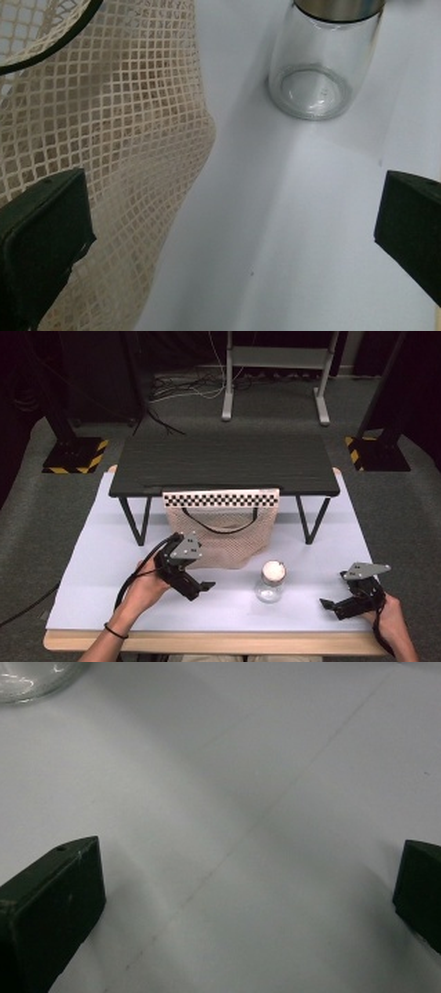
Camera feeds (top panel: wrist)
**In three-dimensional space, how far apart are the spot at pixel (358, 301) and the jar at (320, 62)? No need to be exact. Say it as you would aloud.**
fourteen centimetres

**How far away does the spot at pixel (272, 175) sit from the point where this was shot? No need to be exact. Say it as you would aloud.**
twenty-one centimetres

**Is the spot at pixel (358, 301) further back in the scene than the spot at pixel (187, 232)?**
nope

